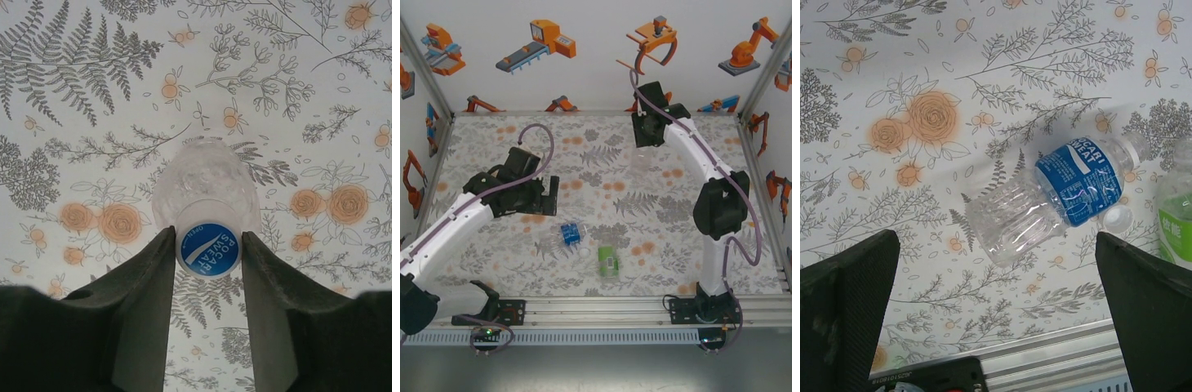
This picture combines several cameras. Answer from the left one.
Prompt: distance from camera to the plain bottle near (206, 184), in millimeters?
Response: 176 millimeters

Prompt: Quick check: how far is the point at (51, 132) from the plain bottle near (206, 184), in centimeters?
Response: 17.9 centimeters

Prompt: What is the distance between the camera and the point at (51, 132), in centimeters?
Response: 28.6 centimeters

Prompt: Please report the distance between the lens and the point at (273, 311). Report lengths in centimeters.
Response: 7.1 centimeters

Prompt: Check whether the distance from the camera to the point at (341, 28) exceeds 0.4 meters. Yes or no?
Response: No

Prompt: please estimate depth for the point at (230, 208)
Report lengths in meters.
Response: 0.151 meters

